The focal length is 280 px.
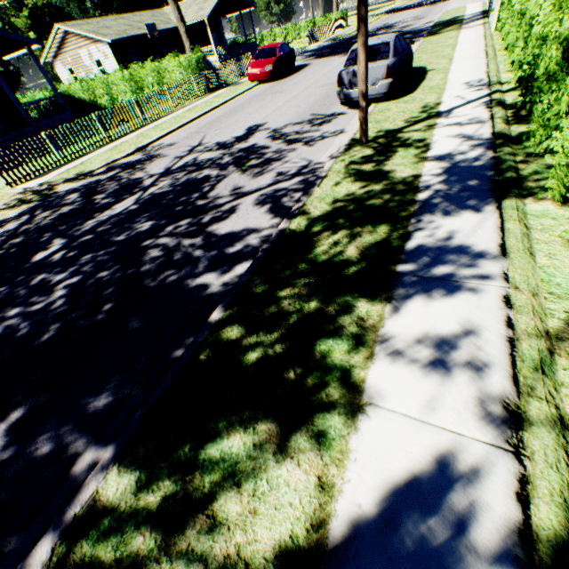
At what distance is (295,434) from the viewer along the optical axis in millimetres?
2492

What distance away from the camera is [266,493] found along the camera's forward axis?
2.22 m

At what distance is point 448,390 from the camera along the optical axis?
8.22 feet

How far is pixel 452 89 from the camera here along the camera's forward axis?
888 centimetres

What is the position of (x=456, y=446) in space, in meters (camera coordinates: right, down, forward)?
(1.33, 1.25, 2.20)

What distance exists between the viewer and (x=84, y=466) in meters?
2.78

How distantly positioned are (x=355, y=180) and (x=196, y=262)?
349cm

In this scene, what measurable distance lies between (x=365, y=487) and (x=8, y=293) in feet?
22.5

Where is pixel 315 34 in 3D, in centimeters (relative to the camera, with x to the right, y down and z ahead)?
(337, -2753, 3130)

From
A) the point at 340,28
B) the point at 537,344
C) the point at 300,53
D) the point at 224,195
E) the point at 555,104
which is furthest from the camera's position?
the point at 340,28

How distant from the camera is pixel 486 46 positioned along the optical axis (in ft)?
40.6

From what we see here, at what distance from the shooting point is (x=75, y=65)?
31109 millimetres

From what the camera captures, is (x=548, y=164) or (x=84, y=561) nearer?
(x=84, y=561)

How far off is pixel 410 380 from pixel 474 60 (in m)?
14.1

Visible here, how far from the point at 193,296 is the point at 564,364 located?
14.1 ft

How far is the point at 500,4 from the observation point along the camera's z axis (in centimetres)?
1455

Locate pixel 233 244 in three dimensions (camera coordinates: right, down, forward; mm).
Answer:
(-925, -732, 5148)

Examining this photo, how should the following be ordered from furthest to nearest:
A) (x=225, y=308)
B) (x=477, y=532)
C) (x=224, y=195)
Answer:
(x=224, y=195) → (x=225, y=308) → (x=477, y=532)

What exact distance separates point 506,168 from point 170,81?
21521mm

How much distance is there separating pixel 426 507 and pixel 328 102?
12.7 m

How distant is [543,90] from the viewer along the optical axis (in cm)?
503

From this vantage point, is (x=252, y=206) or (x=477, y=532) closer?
(x=477, y=532)

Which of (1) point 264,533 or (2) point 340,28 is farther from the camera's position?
(2) point 340,28
